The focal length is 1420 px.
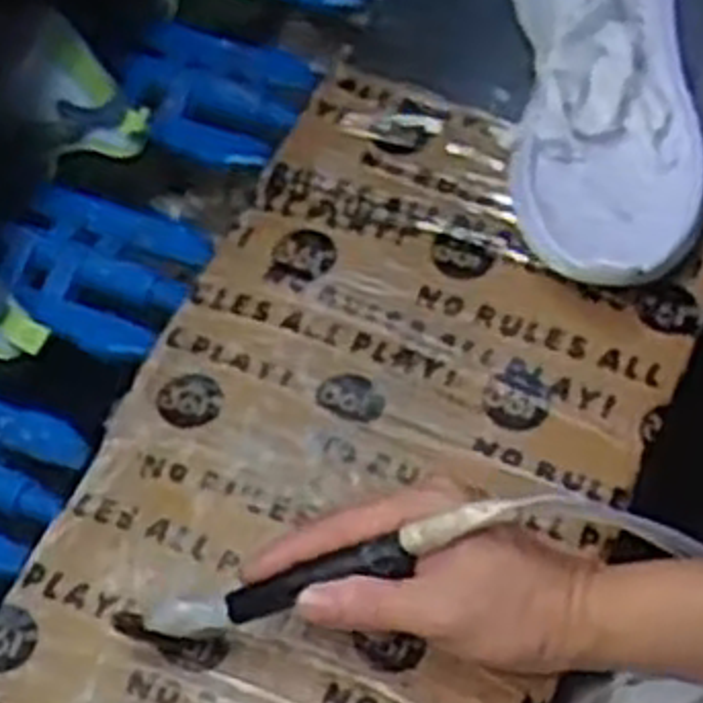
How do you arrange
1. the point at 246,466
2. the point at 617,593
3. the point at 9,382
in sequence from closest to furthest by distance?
the point at 617,593, the point at 246,466, the point at 9,382

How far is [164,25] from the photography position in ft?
2.94

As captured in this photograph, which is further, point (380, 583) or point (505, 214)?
point (505, 214)

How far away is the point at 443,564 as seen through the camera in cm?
58.6

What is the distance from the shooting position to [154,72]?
2.902 ft

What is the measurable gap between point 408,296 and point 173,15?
0.28 m

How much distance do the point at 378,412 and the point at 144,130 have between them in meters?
0.23

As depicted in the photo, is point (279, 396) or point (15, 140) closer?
point (279, 396)

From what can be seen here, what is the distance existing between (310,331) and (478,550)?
0.19 m

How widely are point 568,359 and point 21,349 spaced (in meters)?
0.28

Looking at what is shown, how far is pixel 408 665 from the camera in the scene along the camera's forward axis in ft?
2.07

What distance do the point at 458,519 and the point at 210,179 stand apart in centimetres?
39.7

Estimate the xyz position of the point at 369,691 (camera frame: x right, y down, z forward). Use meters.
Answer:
(0.008, 0.152, 0.629)

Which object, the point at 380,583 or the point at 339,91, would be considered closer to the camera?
the point at 380,583

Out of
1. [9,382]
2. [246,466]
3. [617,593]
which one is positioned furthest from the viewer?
[9,382]

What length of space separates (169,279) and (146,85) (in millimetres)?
148

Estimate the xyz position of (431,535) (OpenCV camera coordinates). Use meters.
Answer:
(0.033, 0.076, 0.584)

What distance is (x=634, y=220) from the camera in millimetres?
736

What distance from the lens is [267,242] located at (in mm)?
760

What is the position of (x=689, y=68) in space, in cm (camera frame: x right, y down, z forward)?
(19.1, -15.9, 81.0)

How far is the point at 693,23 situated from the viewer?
0.82m

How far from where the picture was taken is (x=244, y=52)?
2.878 ft

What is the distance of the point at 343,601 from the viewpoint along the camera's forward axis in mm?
583
